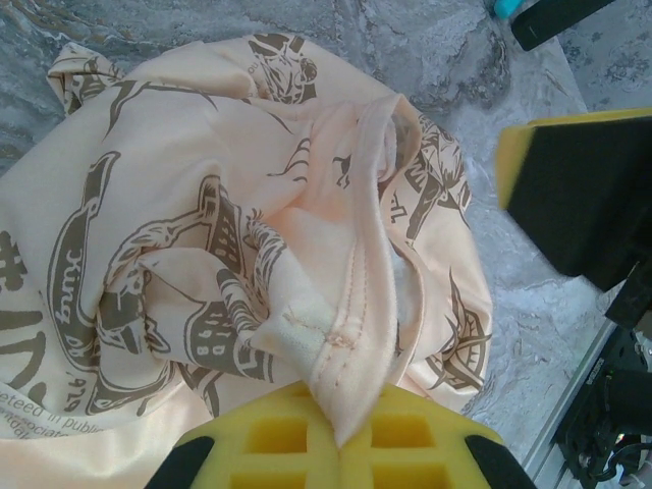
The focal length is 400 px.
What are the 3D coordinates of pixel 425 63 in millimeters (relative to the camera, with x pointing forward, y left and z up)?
(360, -85, 164)

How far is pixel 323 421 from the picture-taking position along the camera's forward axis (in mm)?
68

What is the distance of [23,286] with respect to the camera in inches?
5.91

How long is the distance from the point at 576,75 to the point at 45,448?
0.716 metres

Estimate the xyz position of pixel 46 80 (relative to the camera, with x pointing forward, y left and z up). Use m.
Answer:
(0.198, 0.143, 0.082)

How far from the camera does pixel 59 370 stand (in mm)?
153

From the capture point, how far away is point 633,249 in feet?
0.430

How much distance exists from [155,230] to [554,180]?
0.144 meters

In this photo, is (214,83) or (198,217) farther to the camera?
(214,83)

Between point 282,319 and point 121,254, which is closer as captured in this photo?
point 282,319

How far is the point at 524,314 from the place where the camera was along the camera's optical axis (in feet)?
1.252

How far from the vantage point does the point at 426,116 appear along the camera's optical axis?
13.76 inches

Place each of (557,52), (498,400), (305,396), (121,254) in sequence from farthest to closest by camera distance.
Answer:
(557,52) → (498,400) → (121,254) → (305,396)

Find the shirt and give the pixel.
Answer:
[255, 234]

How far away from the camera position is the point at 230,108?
18.2cm

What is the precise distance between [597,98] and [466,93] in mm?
324

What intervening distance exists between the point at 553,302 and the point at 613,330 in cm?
12.8

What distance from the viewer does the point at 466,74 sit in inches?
15.37
